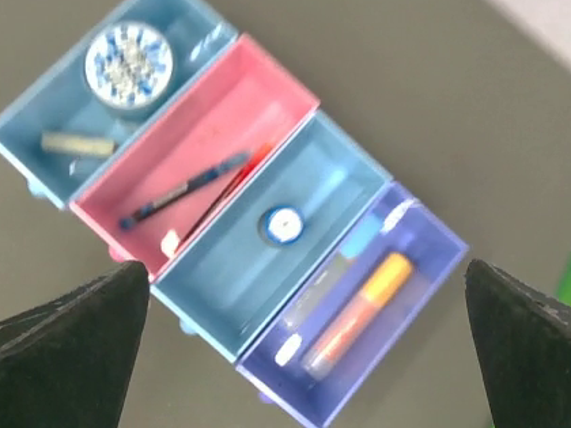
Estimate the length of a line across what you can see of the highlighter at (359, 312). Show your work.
True span ≈ 11.8 cm
Opposite edges: (309, 371), (406, 258)
Span in pixels = sqrt((406 - 309)^2 + (371 - 258)^2) = 149 px
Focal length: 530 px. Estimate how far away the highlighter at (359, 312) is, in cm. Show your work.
Distance from the camera = focal length * true span / span in pixels = 530 * 11.8 / 149 = 42.0 cm
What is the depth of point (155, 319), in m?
0.418
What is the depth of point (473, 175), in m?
0.467
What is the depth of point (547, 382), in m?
0.098
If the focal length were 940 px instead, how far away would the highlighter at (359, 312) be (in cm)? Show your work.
Distance from the camera = focal length * true span / span in pixels = 940 * 11.8 / 149 = 74.4 cm
